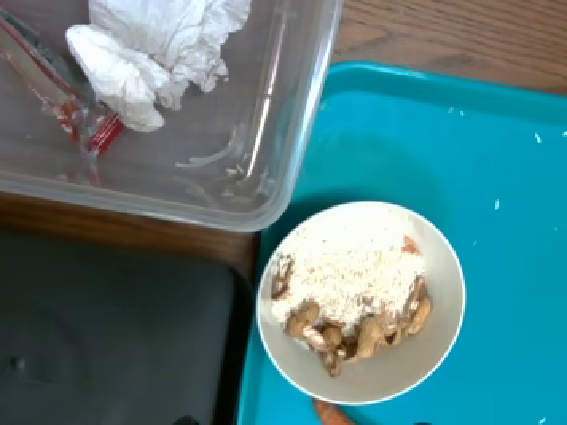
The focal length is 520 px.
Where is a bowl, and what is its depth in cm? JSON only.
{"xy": [381, 378], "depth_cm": 31.5}
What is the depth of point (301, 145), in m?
0.214
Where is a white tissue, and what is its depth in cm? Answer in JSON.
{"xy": [166, 15], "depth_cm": 25.1}
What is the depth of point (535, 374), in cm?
37.2
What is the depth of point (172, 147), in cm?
29.7
